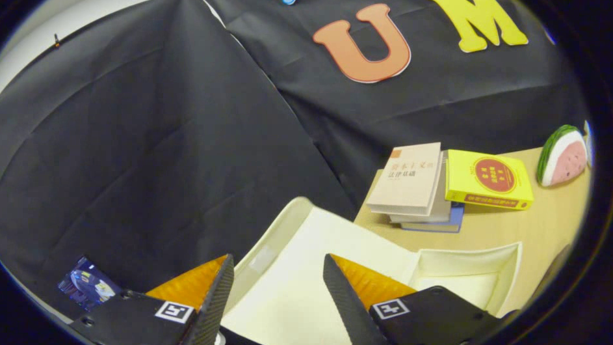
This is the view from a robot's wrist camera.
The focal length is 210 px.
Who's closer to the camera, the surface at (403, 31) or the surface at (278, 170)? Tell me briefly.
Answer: The surface at (403, 31) sits closer.
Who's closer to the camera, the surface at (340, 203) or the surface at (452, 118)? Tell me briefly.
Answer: The surface at (452, 118) sits closer.
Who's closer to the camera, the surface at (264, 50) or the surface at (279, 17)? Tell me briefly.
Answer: The surface at (279, 17) sits closer.
